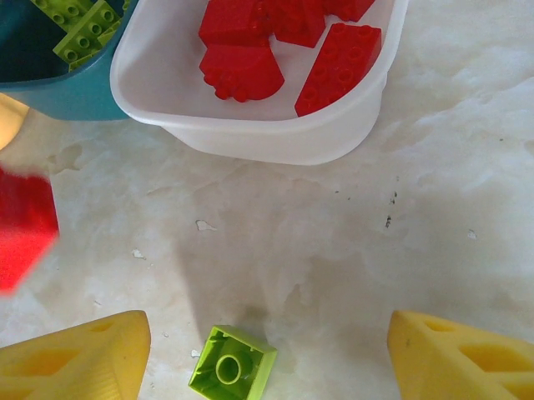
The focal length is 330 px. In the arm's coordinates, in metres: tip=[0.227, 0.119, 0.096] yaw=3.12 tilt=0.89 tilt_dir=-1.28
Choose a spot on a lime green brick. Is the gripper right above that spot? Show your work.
Lime green brick: at (232, 370)
Going straight down, the gripper lands at: (326, 330)
Offset right in the picture ~ -0.047 m
Offset up in the picture ~ -0.019 m
Picture right, in the arm's axes = (cos(yaw), sin(yaw)) = (cos(3.12), sin(3.12)) = (-1.000, 0.022)
Picture up, in the arm's axes = (-sin(yaw), cos(yaw)) = (-0.022, -1.000)
Move = offset right * picture right + offset up * picture up = -0.047 * (-1.000, 0.022) + (-0.019) * (-0.022, -1.000) = (0.047, 0.018) m
Target = tip + move = (0.227, 0.119) + (0.047, 0.018) = (0.274, 0.137) m
Length of the move = sqrt(0.047**2 + 0.018**2) = 0.050 m
Lined up (within 0.02 m)? 0.050 >= 0.02, so no
